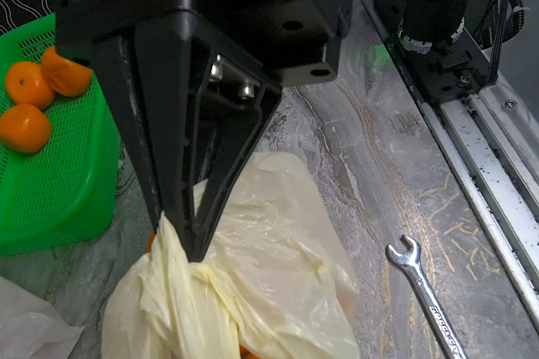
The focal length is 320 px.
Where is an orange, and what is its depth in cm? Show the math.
Position in the image: (26, 87)
Edges: (9, 96), (44, 79)
Apparent size = √((44 - 9)² + (96 - 79)²) = 39 px
Physical size ≈ 6.3 cm
Distance from the camera = focal length · physical size / apparent size = 320 · 6.3 / 39 = 51.7 cm
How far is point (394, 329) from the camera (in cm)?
29.1
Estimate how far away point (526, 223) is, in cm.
29.4
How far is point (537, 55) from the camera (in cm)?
35.5
